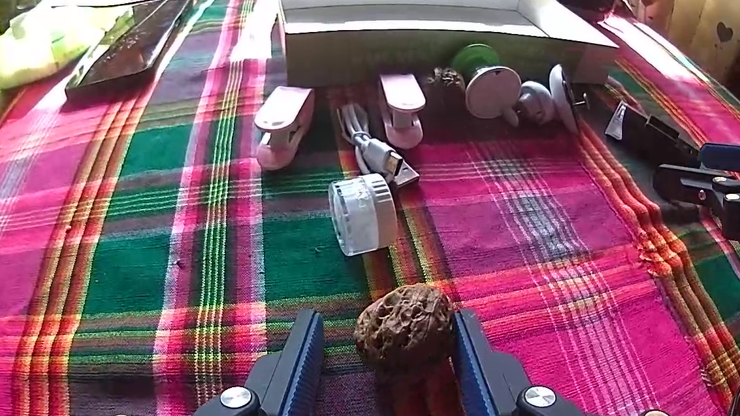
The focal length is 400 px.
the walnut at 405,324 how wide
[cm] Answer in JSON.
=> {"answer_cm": 3.1}
